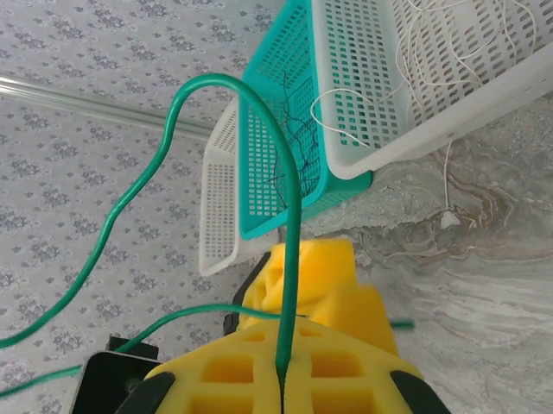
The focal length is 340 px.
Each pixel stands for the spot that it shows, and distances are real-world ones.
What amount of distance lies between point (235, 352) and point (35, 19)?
2.518 ft

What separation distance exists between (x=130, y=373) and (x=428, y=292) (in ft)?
1.030

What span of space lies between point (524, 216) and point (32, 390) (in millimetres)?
790

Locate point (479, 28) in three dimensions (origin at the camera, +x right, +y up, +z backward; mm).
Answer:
(204, 181, -337)

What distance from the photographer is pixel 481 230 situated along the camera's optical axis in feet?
1.047

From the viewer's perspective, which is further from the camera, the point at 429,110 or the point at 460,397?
the point at 429,110

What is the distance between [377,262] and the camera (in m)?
0.435

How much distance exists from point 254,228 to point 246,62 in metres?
0.367

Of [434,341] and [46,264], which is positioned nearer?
[434,341]

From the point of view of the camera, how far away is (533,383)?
268 millimetres

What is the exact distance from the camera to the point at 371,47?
1.449 feet

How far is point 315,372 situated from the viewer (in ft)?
0.234

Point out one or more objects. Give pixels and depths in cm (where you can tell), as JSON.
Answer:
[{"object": "small plug", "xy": [447, 220], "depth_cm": 35.3}, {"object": "green cable", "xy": [278, 130]}]

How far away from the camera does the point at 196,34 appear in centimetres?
64.1

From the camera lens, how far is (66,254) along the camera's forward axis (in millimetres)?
688

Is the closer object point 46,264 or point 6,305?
point 6,305

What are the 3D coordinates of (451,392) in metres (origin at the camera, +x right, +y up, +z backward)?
(0.169, -0.181, -0.326)

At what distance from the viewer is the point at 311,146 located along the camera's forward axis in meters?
0.606
